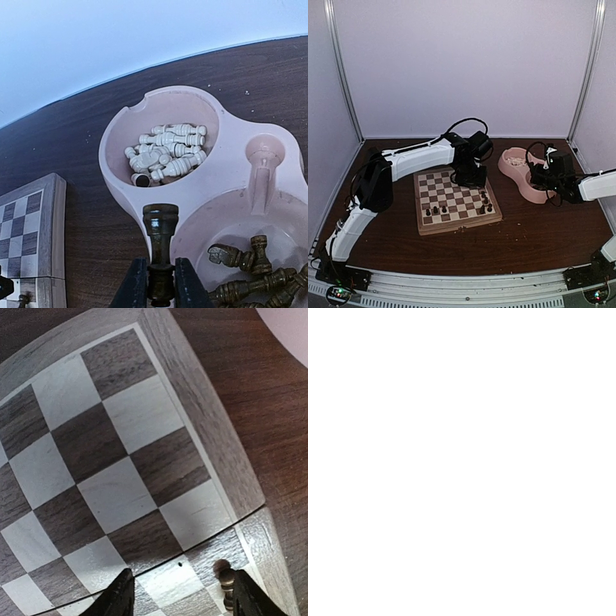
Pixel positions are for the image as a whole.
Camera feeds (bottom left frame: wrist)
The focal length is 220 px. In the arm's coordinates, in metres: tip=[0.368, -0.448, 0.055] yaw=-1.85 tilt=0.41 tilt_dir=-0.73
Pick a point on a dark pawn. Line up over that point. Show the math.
Dark pawn: pixel (224, 572)
Going straight down, the gripper lands at: (178, 563)
Offset right in the image ≈ 0.027 m
Offset up in the image ≈ -0.009 m
Image right, in the arm's axes = (cos(yaw), sin(yaw)) = (cos(-1.85), sin(-1.85)) = (-0.276, -0.961)
Image up, in the arm's axes = (-sin(yaw), cos(yaw)) = (0.961, -0.276)
Move = offset right × image right + offset up × image up = 0.027 × (-0.276, -0.961) + (-0.009) × (0.961, -0.276) = (-0.016, -0.023) m
Goal = tip + move = (0.368, -0.448) + (-0.016, -0.023) = (0.352, -0.471) m
Distance to move = √((-0.016)² + (-0.023)²) = 0.028 m
Lined up before the move (within 0.02 m)? 0.028 ≥ 0.02, so no
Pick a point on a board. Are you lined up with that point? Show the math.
Board: pixel (99, 455)
Going straight down, the gripper lands at: (178, 563)
Offset right in the image ≈ -0.039 m
Offset up in the image ≈ 0.059 m
Image right, in the arm's axes = (cos(yaw), sin(yaw)) = (cos(-1.85), sin(-1.85)) = (-0.276, -0.961)
Image up, in the arm's axes = (-sin(yaw), cos(yaw)) = (0.961, -0.276)
Move = offset right × image right + offset up × image up = -0.039 × (-0.276, -0.961) + 0.059 × (0.961, -0.276) = (0.067, 0.021) m
Goal = tip + move = (0.368, -0.448) + (0.067, 0.021) = (0.435, -0.427) m
Distance to move = √(0.067² + 0.021²) = 0.070 m
Lined up (within 0.02 m)? 0.070 ≥ 0.02, so no
